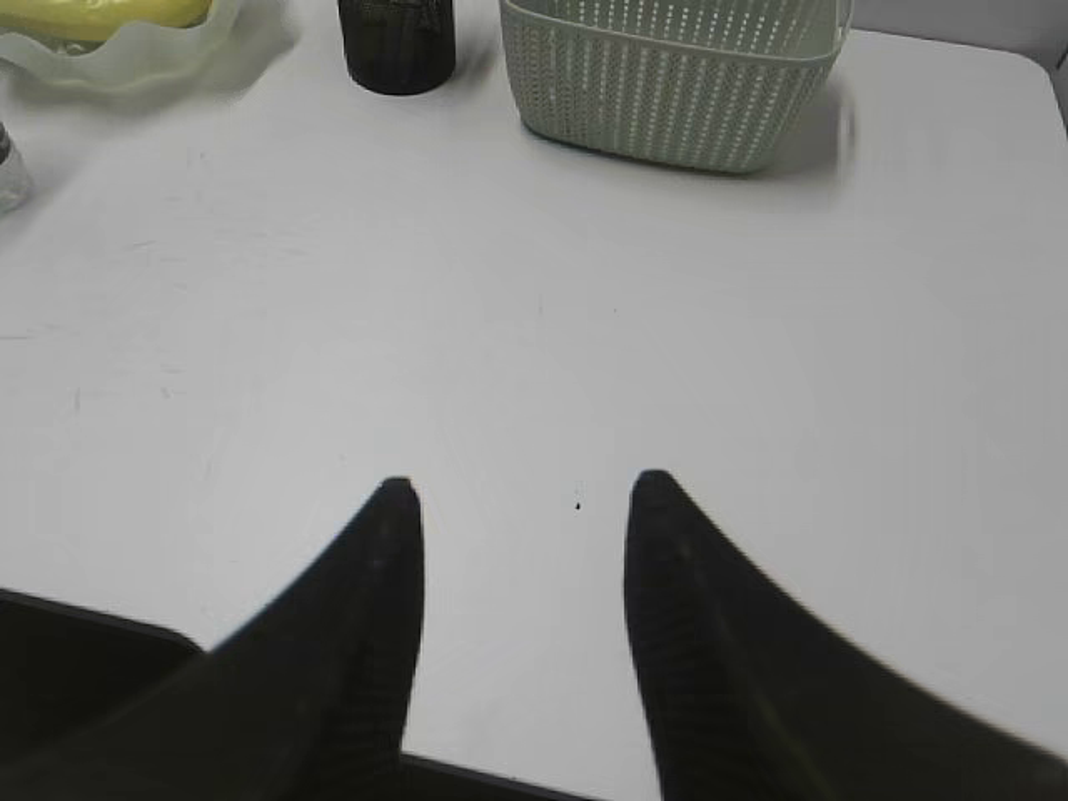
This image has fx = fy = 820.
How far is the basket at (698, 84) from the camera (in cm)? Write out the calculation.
True size: about 17.9 cm
Opposite edges: (511, 86), (818, 86)
Size in pixels = 818 - 511 = 307 px
Depth = focal length * true size / size in pixels = 820 * 17.9 / 307 = 47.8 cm
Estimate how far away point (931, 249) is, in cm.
47.4
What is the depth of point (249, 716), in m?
0.064
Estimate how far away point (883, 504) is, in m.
0.372
